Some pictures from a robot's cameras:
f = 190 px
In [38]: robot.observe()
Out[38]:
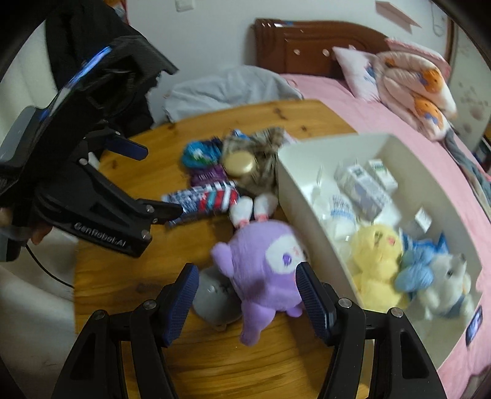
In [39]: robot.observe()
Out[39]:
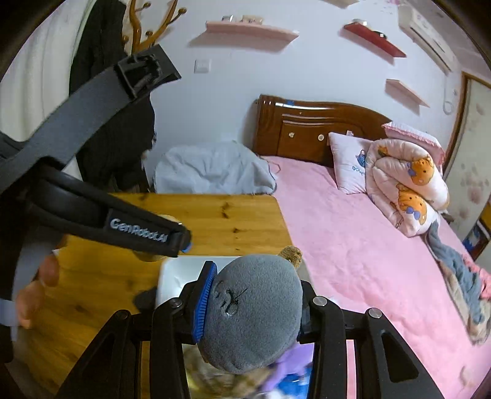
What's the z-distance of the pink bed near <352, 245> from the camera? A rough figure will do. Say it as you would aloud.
Six hundred forty-nine millimetres

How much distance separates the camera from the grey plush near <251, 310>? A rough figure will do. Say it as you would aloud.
Seventy-seven millimetres

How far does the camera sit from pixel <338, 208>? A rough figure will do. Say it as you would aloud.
Eight hundred twenty-five millimetres

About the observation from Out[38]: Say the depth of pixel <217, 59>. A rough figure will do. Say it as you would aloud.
Seven hundred ninety-four millimetres

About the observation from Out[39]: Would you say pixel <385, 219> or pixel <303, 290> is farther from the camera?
Pixel <385, 219>

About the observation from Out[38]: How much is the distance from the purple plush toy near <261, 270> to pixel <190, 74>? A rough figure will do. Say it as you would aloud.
One thousand one hundred twenty-six millimetres

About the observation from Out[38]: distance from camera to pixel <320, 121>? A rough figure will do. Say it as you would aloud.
Four hundred two millimetres

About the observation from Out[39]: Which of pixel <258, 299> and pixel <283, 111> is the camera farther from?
Pixel <283, 111>

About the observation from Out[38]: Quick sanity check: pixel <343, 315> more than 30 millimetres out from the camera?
Yes

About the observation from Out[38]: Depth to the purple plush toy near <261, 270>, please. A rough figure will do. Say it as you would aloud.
One hundred fifty-eight millimetres

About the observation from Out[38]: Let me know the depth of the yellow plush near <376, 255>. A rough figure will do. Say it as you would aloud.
One hundred seventy-one millimetres

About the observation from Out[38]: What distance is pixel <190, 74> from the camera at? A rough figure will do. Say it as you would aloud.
Eight hundred twenty-two millimetres

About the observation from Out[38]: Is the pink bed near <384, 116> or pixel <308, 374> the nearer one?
Pixel <308, 374>

